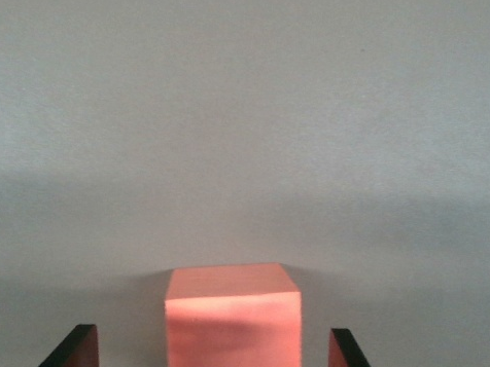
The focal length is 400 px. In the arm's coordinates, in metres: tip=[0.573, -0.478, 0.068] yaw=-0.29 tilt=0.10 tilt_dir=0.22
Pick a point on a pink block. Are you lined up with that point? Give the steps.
Pink block: at (234, 316)
Where the gripper would land: (213, 336)
Error right in the image ~ 0.010 m
Error up in the image ~ 0.008 m
Image right, in the arm's axes = (cos(yaw), sin(yaw)) = (cos(-0.29), sin(-0.29)) = (0.958, -0.286)
Image up, in the arm's axes = (-sin(yaw), cos(yaw)) = (0.286, 0.958)
Move = error right * image right + error up * image up = 0.010 * (0.958, -0.286) + 0.008 * (0.286, 0.958) = (0.012, 0.005) m
New position = tip + move = (0.573, -0.478) + (0.012, 0.005) = (0.585, -0.473) m
Distance to move = sqrt(0.012**2 + 0.005**2) = 0.013 m
Lined up (within 0.02 m)? 0.013 < 0.02, so yes
